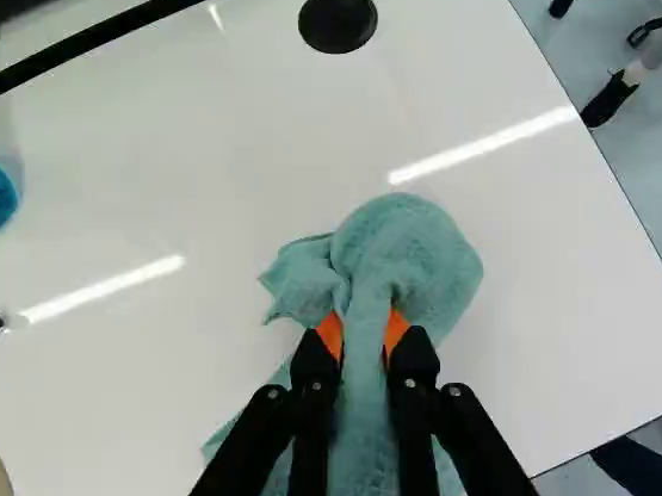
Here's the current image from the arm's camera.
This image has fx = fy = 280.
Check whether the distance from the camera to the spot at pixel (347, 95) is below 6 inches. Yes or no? No.
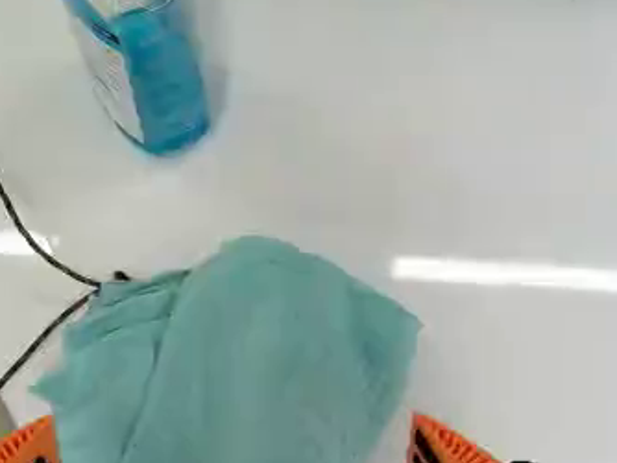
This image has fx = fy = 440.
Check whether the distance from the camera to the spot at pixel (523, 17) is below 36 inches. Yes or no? Yes.
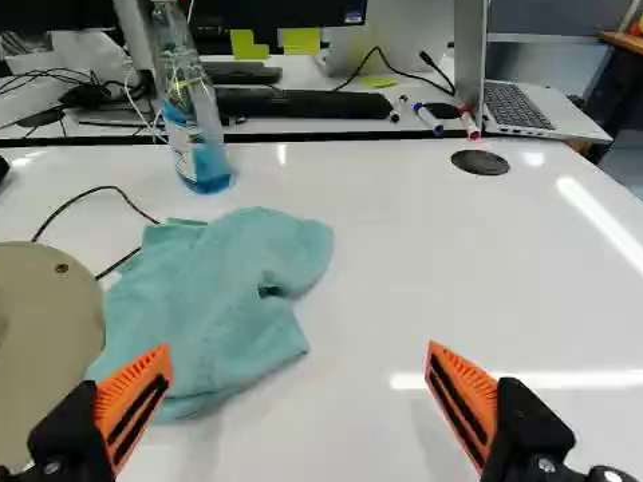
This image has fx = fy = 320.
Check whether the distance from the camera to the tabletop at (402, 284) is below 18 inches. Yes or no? Yes.
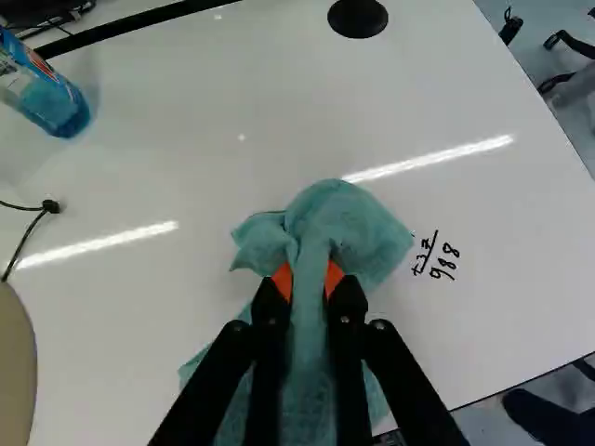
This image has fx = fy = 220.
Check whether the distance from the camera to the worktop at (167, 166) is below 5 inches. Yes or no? No.
